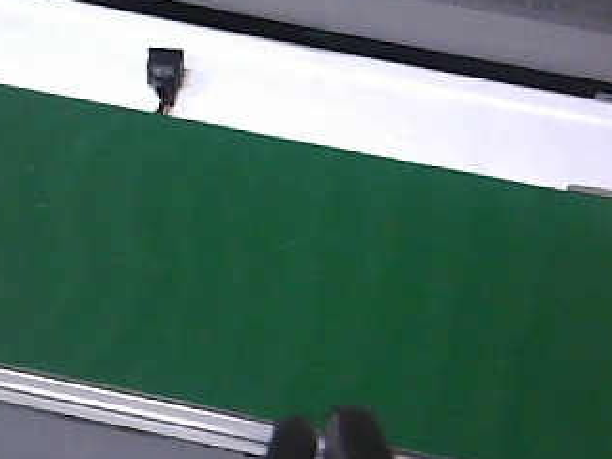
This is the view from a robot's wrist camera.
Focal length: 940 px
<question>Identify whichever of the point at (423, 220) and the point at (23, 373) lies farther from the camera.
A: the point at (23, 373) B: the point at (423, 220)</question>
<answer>B: the point at (423, 220)</answer>
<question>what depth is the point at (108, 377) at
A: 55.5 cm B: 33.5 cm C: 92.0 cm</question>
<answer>B: 33.5 cm</answer>
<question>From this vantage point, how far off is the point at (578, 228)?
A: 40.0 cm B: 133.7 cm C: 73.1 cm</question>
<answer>A: 40.0 cm</answer>
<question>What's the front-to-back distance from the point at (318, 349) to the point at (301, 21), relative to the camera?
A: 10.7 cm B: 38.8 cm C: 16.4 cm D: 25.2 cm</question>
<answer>D: 25.2 cm</answer>
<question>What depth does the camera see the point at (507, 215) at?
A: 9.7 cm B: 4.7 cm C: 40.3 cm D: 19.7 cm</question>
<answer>C: 40.3 cm</answer>
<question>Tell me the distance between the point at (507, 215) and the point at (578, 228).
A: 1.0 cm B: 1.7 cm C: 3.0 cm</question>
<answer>C: 3.0 cm</answer>
